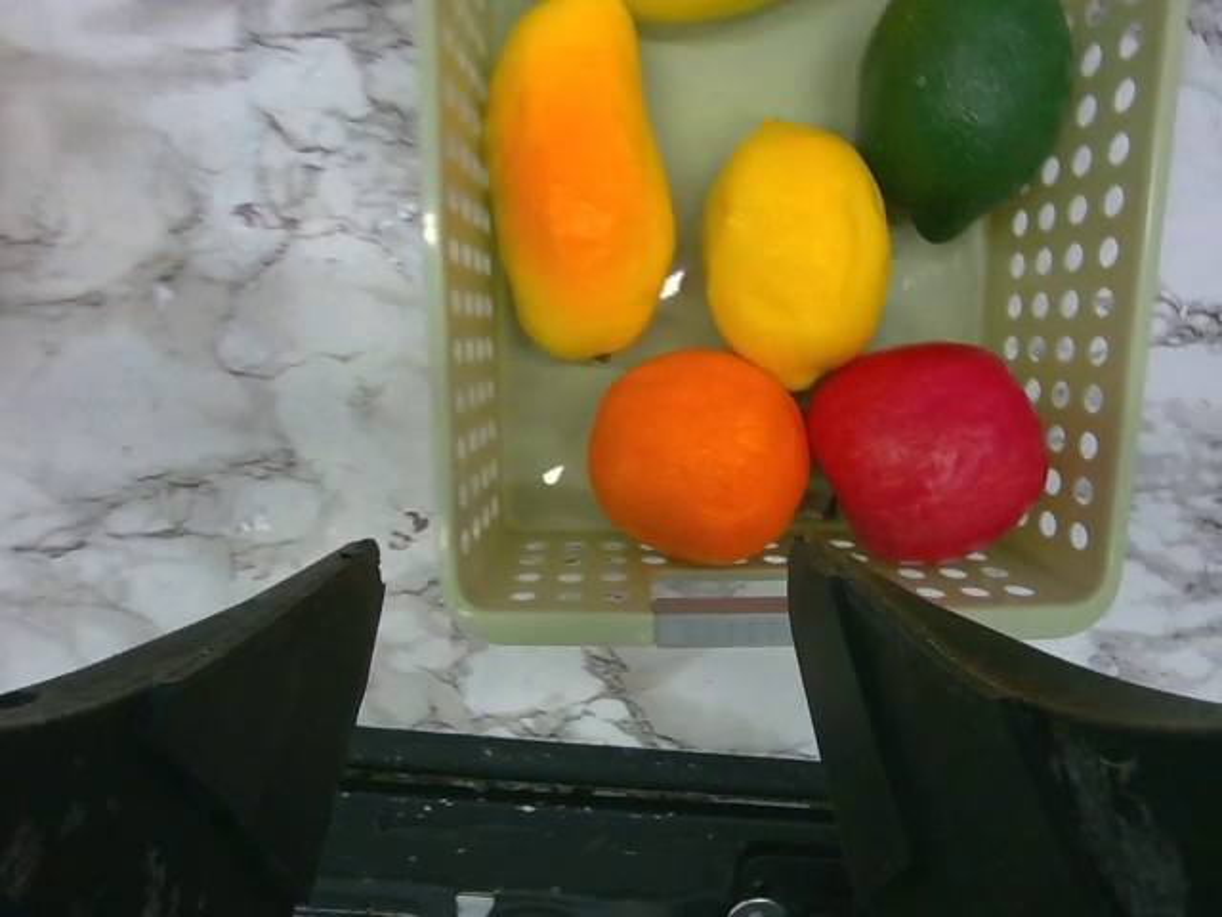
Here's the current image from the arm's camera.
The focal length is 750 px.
<question>When the orange at x=697, y=440 is pulled away from the red fruit at x=927, y=434, which side of the orange at x=697, y=440 goes last, left or right?</question>
<answer>Right</answer>
<question>For a grab at the centre of this view, which way should the robot correct to get the red fruit at x=927, y=434, right or left?</question>
<answer>Right</answer>
<question>If something struck the basket at x=1051, y=281 on its left as seen in the photo, would the basket at x=1051, y=281 move toward the middle or the edge of the frame?</question>
<answer>The edge</answer>
